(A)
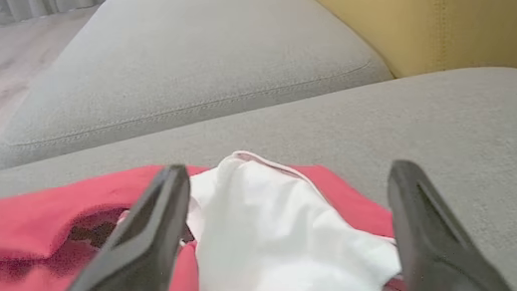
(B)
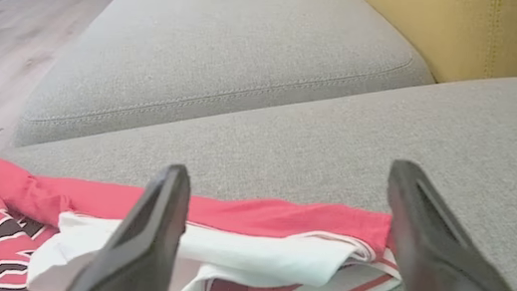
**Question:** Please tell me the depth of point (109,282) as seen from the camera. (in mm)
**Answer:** 79 mm.

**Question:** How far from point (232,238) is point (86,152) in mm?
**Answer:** 233 mm.

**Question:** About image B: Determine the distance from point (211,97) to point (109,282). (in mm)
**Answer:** 534 mm.

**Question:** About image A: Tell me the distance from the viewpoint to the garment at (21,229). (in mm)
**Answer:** 289 mm.

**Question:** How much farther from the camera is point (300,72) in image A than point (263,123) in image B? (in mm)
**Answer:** 233 mm.

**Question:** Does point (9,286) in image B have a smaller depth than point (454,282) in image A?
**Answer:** No.

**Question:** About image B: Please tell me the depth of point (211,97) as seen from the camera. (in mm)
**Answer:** 606 mm.

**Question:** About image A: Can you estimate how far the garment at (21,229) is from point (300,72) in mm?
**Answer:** 445 mm.

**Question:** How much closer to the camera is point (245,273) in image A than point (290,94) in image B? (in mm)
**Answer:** 359 mm.

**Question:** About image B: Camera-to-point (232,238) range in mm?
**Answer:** 227 mm.

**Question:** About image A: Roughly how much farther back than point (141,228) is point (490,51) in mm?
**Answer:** 519 mm.

